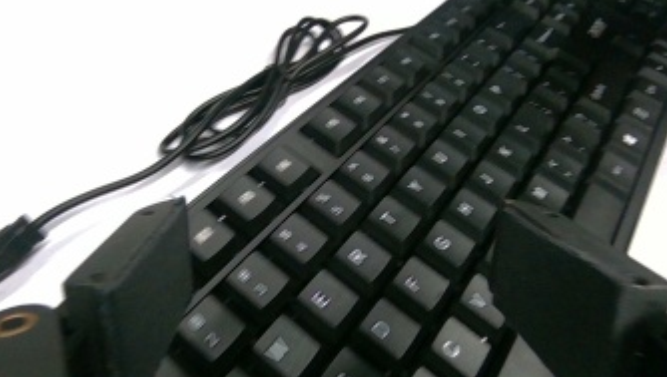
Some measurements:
1. how far away is the point at (166, 294) from the point at (44, 292)
In cm, please. Leave out the unit.
8.1
2. From where the camera sits, does the point at (166, 294) lie nearer than the point at (44, 292)?
yes
3. Out of the point at (250, 202) and the point at (344, 368), which is closer in?
point at (344, 368)
4. what is distance of the point at (330, 276) to the camera
In cm, please. Leave out the unit.
13.2
5. What distance separates the point at (330, 276) from the point at (250, 202)? In cm, please. Leave out the unit.
3.5
